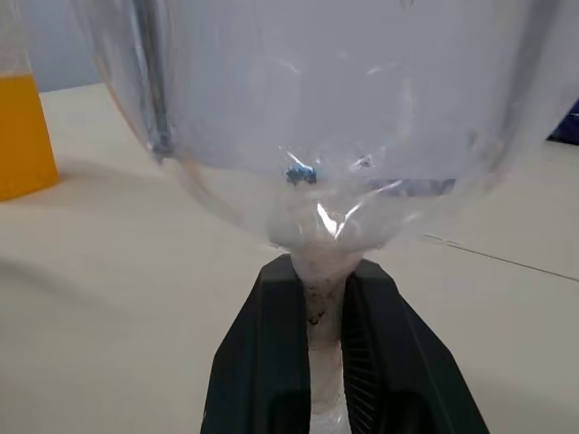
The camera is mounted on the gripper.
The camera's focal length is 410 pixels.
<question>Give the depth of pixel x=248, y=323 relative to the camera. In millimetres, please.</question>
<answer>About 66 mm.</answer>
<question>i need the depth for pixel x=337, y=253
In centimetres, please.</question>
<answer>About 7.4 cm.</answer>
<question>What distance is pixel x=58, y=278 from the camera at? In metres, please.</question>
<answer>About 0.202 m.</answer>
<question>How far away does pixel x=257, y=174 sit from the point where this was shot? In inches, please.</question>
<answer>About 3.2 in.</answer>
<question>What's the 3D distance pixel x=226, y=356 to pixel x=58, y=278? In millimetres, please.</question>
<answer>About 178 mm.</answer>
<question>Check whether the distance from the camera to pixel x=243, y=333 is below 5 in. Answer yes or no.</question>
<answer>Yes.</answer>
